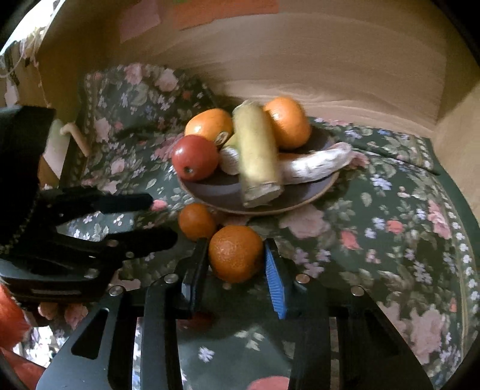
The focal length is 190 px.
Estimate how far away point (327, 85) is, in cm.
24.5
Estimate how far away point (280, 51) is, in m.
0.232
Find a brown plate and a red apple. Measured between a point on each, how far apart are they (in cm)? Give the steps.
Brown plate: pixel (219, 191), depth ≈ 19.0 cm
Red apple: pixel (194, 154), depth ≈ 17.0 cm
Difference across the image ≈ 4.1 cm
Depth difference = 19.0 − 17.0 = 2.0 cm
Distance = √(difference across the image² + depth difference²) = √(4.1² + 2.0²) = 4.6 cm
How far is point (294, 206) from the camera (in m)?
0.148
